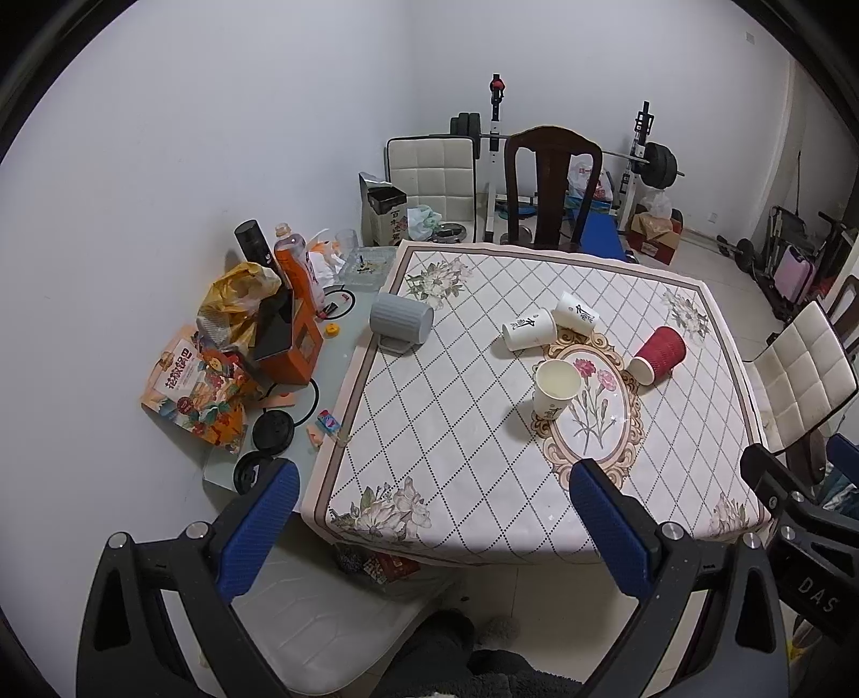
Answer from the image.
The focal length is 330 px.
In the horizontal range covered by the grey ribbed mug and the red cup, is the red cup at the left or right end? right
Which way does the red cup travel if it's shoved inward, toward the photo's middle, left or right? left
